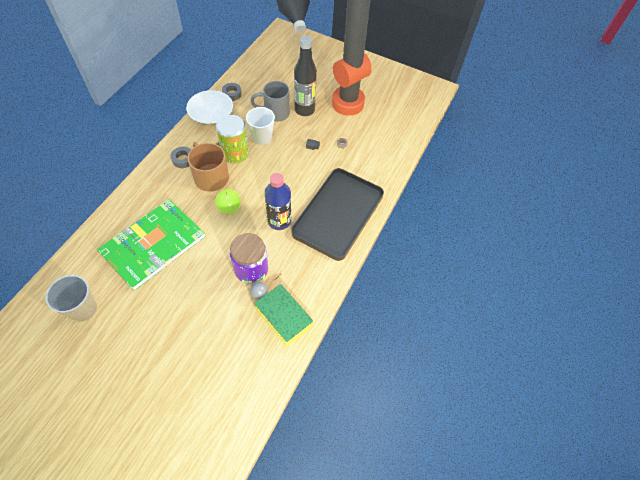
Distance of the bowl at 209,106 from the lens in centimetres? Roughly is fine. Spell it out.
One hundred thirty-seven centimetres
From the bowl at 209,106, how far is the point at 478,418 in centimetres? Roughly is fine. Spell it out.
One hundred thirty-seven centimetres
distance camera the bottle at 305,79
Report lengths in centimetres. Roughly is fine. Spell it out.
One hundred twenty-six centimetres
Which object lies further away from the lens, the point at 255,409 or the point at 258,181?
The point at 258,181
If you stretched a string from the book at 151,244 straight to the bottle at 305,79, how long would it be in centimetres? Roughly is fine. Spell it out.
Fifty-seven centimetres
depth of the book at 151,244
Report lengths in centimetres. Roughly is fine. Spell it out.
One hundred twelve centimetres
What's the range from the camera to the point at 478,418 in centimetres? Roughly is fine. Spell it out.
One hundred sixty-nine centimetres
